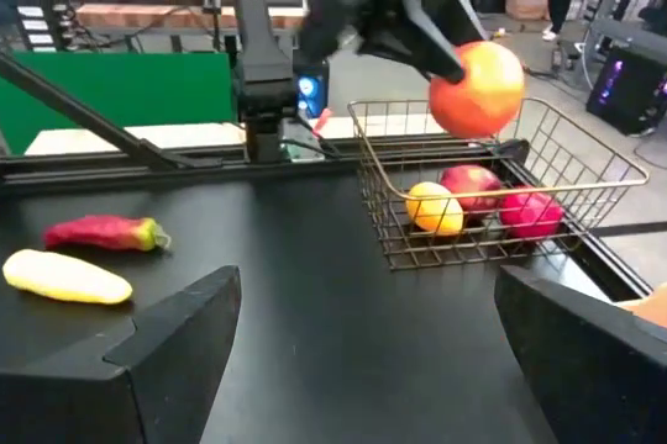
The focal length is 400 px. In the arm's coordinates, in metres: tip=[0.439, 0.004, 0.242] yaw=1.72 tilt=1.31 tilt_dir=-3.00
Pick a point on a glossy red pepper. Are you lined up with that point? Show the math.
Glossy red pepper: at (108, 232)
Spot straight below the gripper: below the image
Offset right in the image: about -0.253 m
Offset up in the image: about 0.265 m
Image right, in the arm's axes = (cos(yaw), sin(yaw)) = (cos(1.72), sin(1.72)) = (-0.149, 0.989)
Image up, in the arm's axes = (-sin(yaw), cos(yaw)) = (-0.989, -0.149)
Move = offset right * image right + offset up * image up = -0.253 * (-0.149, 0.989) + 0.265 * (-0.989, -0.149) = (-0.224, -0.290) m
Goal = tip + move = (0.439, 0.004) + (-0.224, -0.290) = (0.215, -0.286) m
Distance to move = sqrt((-0.224)^2 + (-0.290)^2) = 0.366 m
Lined up (within 0.02 m)? 0.366 >= 0.02, so no
